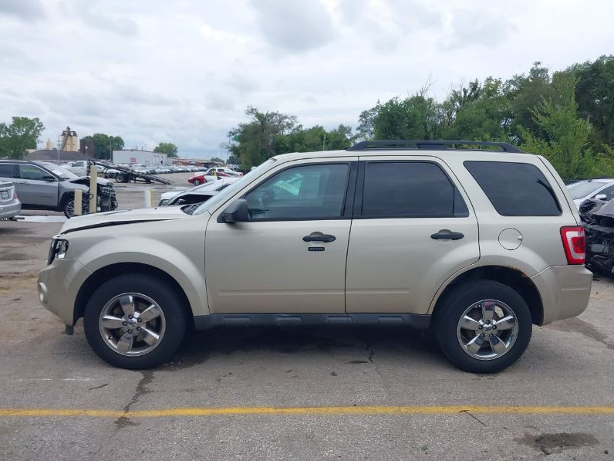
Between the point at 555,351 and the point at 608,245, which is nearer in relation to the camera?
the point at 555,351

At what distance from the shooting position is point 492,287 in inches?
192

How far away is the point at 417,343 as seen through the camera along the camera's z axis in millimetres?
5832

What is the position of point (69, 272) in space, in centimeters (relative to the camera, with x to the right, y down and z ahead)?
(-199, 35, 487)

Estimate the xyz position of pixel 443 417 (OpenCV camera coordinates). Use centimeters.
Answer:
(97, 132, 412)

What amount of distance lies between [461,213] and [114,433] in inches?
125

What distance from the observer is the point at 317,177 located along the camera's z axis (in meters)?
5.08

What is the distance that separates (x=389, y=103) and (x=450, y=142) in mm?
23906

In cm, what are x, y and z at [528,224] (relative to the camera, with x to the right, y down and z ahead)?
(187, -5, 492)

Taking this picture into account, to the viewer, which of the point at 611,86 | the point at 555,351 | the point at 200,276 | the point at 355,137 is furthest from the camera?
the point at 355,137

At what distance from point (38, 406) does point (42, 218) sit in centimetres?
1455

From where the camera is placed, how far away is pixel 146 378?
15.7ft

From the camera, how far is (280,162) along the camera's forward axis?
506 cm

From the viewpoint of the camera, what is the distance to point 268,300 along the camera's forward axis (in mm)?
4900

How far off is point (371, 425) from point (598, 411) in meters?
1.73

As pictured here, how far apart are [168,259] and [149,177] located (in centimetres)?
3249

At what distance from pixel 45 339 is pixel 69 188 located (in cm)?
1246

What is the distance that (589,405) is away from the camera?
14.3 feet

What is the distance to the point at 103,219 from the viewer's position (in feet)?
16.8

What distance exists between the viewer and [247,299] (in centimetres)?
490

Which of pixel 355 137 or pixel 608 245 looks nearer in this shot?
pixel 608 245

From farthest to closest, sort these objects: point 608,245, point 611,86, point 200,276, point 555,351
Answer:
point 611,86, point 608,245, point 555,351, point 200,276
